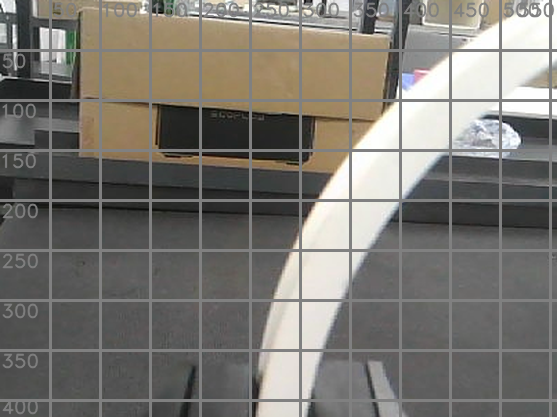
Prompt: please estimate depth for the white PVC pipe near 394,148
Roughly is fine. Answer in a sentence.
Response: The distance from the camera to the white PVC pipe near 394,148 is 92 millimeters.

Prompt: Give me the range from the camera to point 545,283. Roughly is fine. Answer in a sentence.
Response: The image puts point 545,283 at a depth of 938 millimeters.

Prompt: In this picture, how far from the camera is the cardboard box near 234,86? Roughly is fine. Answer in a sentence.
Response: In camera coordinates, the cardboard box near 234,86 has a depth of 998 millimeters.

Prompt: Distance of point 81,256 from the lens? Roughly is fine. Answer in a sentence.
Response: The range from the camera to point 81,256 is 868 millimeters.

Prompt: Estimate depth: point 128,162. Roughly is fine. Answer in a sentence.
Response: Measured from the camera, point 128,162 is 982 millimeters away.

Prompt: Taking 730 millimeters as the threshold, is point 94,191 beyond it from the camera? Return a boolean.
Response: True

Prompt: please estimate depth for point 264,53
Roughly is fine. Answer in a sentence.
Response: Point 264,53 is at a depth of 991 millimeters.

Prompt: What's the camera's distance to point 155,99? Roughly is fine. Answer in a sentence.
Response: From the look of it, point 155,99 is 986 millimeters from the camera.

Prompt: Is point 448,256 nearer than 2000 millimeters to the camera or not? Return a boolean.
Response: True

